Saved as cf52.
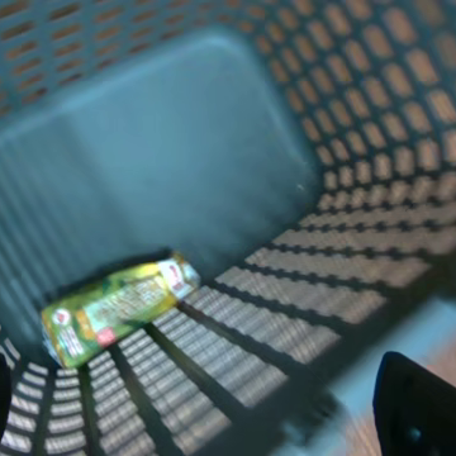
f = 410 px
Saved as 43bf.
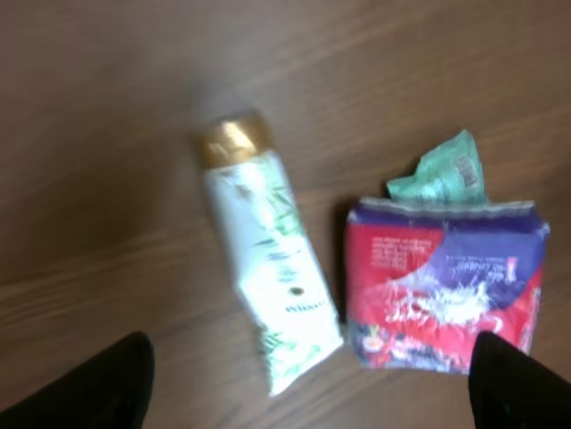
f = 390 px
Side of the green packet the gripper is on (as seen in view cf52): right
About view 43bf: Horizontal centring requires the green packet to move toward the left.
